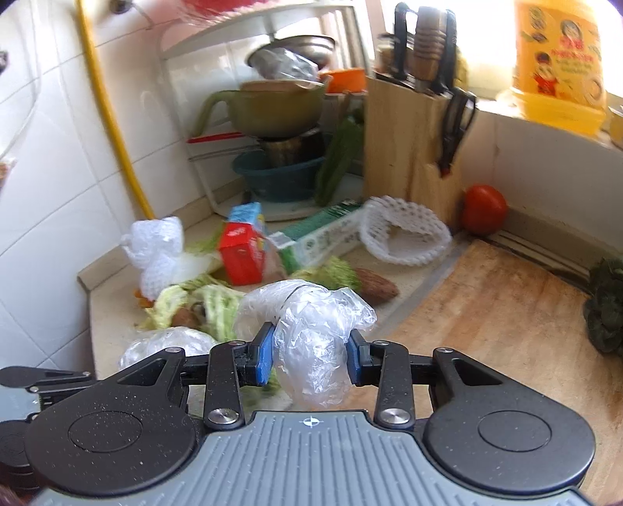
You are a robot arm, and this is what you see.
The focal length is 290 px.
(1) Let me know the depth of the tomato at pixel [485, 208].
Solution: 12.9 inches
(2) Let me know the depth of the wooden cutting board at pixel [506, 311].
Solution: 9.3 inches
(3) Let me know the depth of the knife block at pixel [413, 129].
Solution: 11.8 inches
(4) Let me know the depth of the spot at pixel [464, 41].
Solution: 13.8 inches
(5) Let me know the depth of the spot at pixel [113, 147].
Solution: 15.7 inches
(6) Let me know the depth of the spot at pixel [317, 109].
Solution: 17.3 inches
